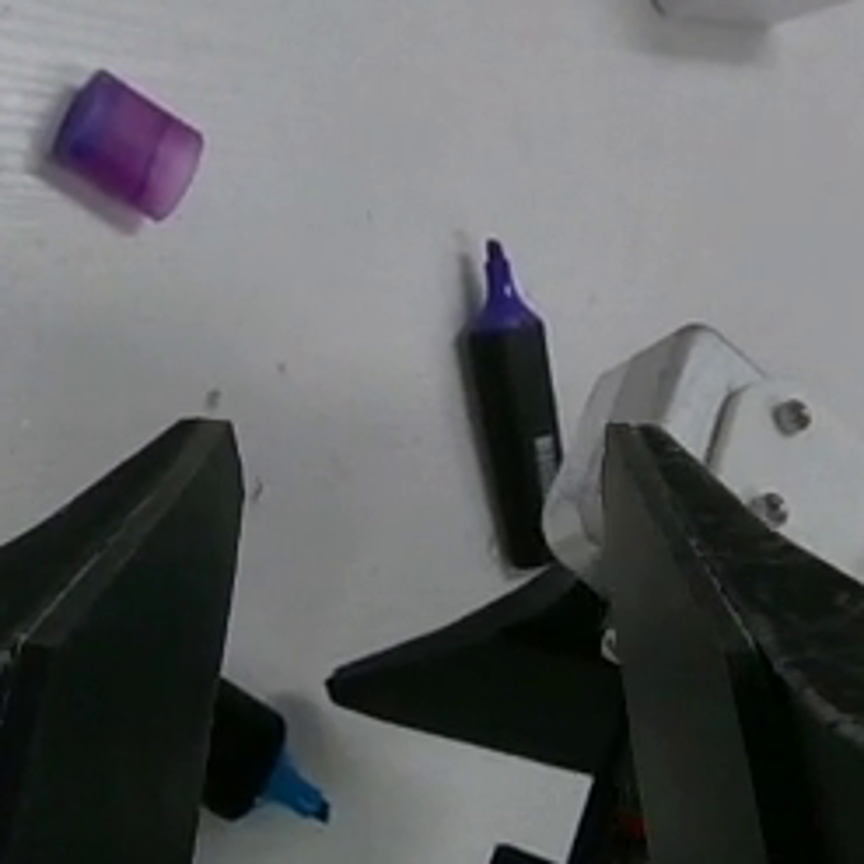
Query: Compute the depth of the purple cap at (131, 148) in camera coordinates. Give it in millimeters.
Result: 328 mm
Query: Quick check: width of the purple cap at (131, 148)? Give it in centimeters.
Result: 2.4 cm
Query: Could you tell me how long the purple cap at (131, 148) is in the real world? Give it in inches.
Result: 1.3 in
